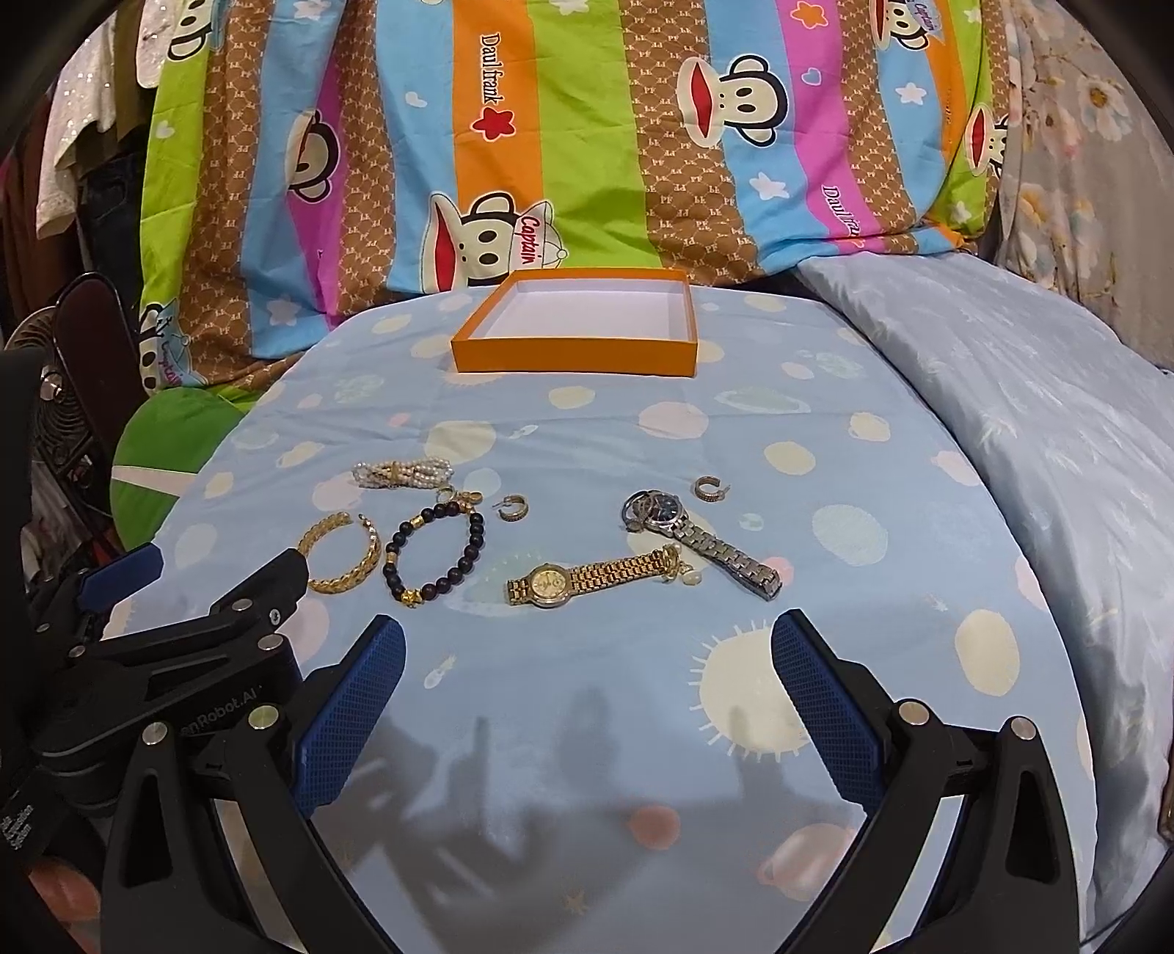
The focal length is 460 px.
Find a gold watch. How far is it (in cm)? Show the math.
Position in the image: (580, 582)
Edge pixels: (506, 596), (679, 555)
Size in the image = √((679 - 506)² + (596 - 555)²) = 178 px
Actual size ≈ 8.9 cm
Depth = focal length · actual size / size in the image = 460 · 8.9 / 178 = 23.0 cm
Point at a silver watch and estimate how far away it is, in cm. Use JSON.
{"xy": [698, 533], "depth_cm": 23.7}
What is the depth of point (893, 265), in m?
0.502
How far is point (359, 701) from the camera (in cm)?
8.2
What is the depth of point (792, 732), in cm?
15.9
